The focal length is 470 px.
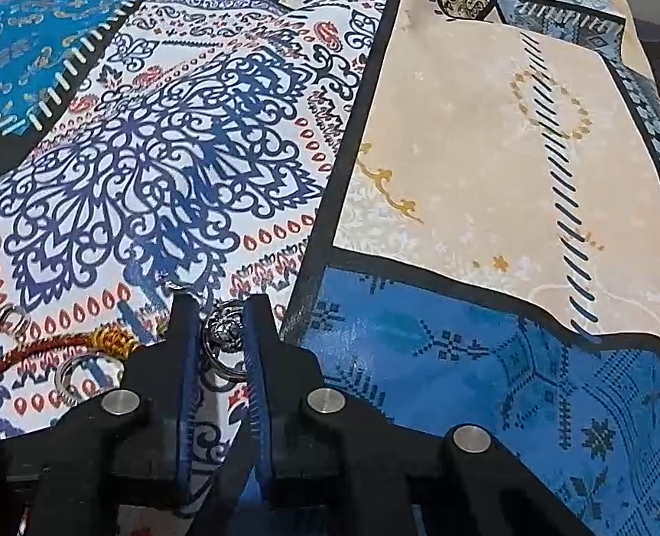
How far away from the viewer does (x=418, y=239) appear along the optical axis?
0.154 metres

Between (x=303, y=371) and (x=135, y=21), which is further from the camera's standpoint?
(x=135, y=21)

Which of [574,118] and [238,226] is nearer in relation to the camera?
[238,226]

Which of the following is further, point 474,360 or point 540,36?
point 540,36

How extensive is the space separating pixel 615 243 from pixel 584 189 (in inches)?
1.30

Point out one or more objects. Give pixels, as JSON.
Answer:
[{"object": "small silver ring", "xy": [11, 320]}]

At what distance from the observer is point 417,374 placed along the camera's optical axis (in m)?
0.125

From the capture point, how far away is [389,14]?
21.6 centimetres

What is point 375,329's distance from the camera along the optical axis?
13.1 cm

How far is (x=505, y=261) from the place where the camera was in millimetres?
158

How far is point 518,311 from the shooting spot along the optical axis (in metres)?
0.144

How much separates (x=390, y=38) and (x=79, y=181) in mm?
157

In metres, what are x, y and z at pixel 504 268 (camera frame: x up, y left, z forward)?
(-0.002, -0.061, 0.156)

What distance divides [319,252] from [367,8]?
145mm

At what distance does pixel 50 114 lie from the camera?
0.692 ft

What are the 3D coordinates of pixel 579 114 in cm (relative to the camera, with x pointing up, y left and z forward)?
(7.9, -15.0, 23.8)

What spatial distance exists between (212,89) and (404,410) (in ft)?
0.430

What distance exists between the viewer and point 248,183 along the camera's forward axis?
6.08 inches
